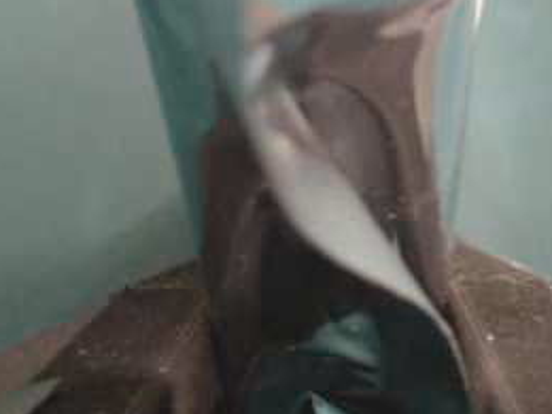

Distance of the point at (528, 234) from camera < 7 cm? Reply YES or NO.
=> NO
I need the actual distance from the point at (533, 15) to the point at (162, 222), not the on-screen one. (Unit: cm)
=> 6.1 cm
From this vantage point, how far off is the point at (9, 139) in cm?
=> 18.1 cm
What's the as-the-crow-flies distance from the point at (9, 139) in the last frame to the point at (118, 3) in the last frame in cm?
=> 2.5 cm
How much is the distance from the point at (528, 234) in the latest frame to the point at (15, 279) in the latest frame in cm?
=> 6.6 cm
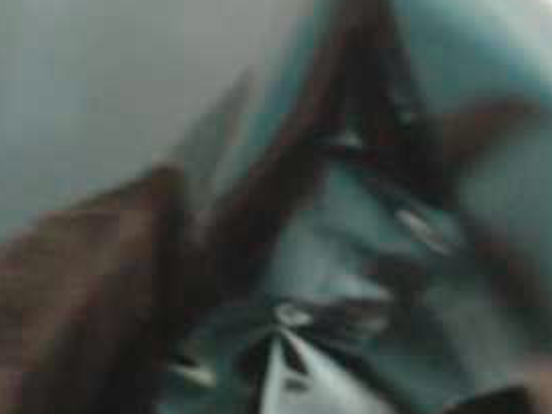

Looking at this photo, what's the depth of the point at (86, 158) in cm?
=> 17.6 cm
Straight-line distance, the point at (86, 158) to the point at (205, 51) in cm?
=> 2.4 cm
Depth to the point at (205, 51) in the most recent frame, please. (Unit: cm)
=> 18.6 cm
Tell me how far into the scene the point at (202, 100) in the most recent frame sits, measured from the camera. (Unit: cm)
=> 18.3 cm
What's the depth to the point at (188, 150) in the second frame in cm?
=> 18.2 cm
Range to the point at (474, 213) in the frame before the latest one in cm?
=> 17.8 cm
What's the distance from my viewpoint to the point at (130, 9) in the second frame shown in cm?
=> 18.7 cm
